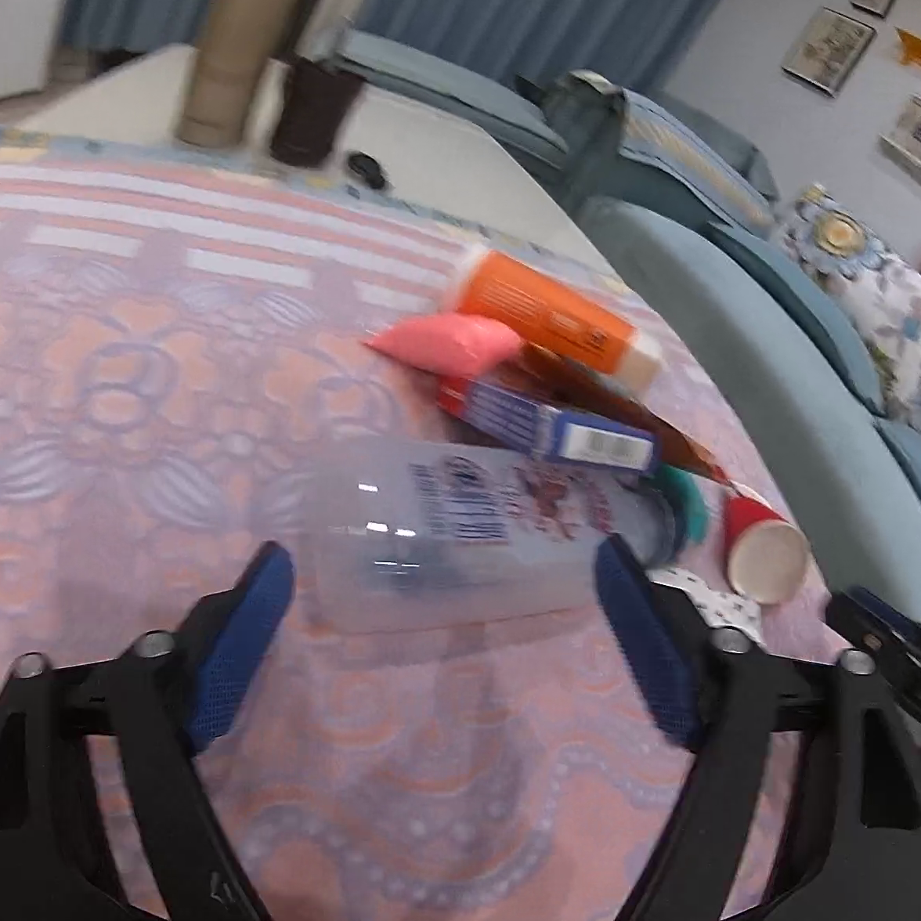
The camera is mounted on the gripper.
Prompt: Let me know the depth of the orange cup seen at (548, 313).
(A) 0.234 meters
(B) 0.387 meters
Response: (A)

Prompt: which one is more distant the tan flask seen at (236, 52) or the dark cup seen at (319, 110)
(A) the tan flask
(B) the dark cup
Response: (B)

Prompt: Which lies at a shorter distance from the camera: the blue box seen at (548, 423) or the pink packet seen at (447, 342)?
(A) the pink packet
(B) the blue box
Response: (B)

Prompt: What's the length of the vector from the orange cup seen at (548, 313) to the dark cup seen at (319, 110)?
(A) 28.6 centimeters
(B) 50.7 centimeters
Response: (A)

